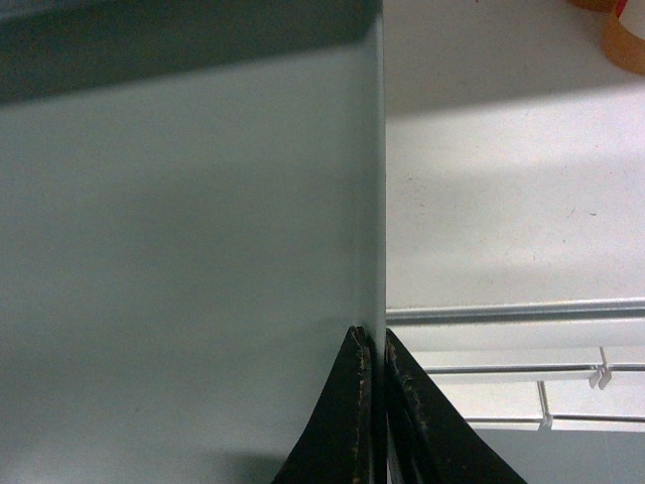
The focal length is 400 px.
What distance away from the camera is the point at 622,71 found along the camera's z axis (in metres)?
0.250

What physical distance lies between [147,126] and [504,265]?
0.180 metres

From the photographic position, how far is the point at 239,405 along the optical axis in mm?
108

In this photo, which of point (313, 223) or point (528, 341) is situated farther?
point (528, 341)

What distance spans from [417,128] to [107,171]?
19.0cm

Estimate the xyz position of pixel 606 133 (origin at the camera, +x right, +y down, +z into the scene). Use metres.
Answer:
(0.162, -0.068, 0.234)

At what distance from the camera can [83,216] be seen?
138 millimetres

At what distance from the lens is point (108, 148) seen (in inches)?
5.60

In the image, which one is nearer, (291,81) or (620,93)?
(291,81)

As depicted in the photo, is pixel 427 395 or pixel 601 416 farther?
pixel 601 416

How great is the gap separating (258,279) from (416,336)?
0.128 m

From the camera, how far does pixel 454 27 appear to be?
29.7 cm

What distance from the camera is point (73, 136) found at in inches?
5.80

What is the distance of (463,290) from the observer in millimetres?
213

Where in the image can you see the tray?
(182, 253)

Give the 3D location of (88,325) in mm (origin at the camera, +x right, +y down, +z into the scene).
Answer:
(-76, 24, 127)

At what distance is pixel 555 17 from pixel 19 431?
36.8 cm

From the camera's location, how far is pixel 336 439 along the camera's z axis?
0.212 feet
